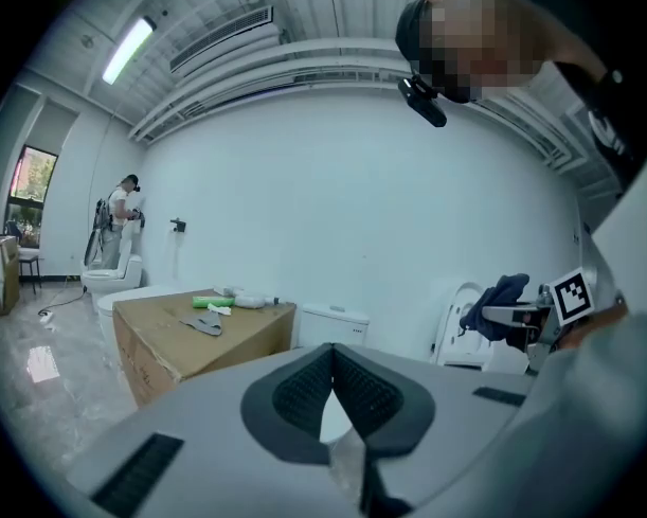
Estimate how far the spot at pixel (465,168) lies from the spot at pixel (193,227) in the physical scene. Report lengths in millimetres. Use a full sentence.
A string stretched from the spot at pixel (193,227) to the spot at pixel (465,168) would measure 2326mm.
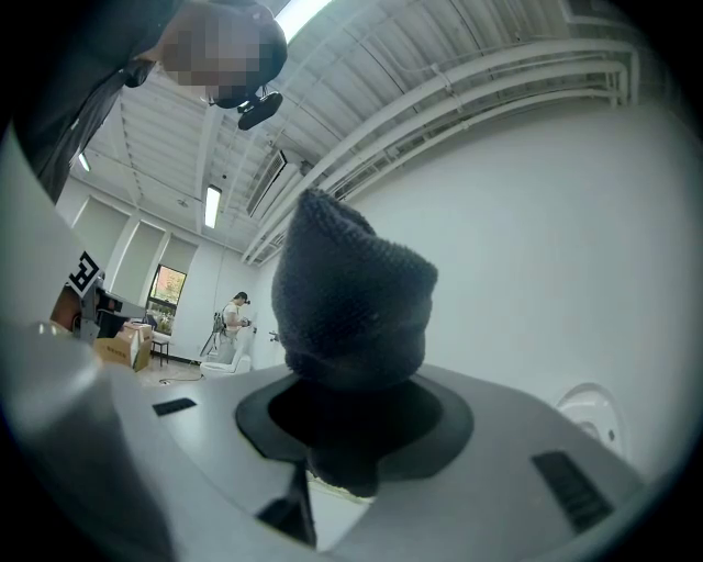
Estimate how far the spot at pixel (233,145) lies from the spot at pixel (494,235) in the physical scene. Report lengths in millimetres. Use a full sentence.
A string stretched from the spot at pixel (494,235) to the spot at pixel (233,145) would measure 2454mm.
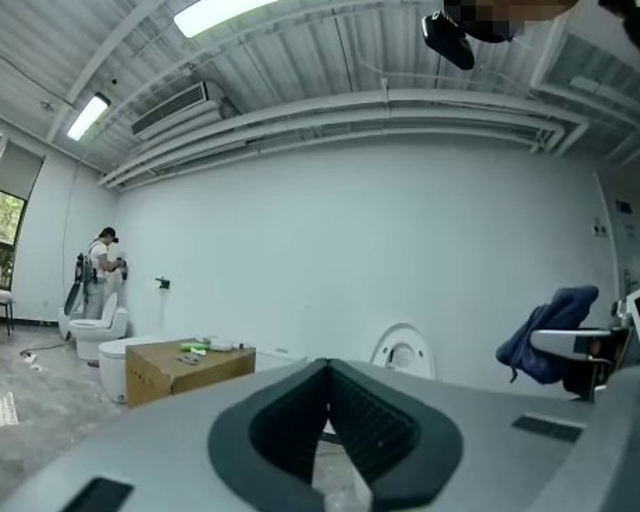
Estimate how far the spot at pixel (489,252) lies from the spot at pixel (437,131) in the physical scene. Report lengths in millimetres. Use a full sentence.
A string stretched from the spot at pixel (437,131) to the spot at pixel (489,252) would measure 1028mm.
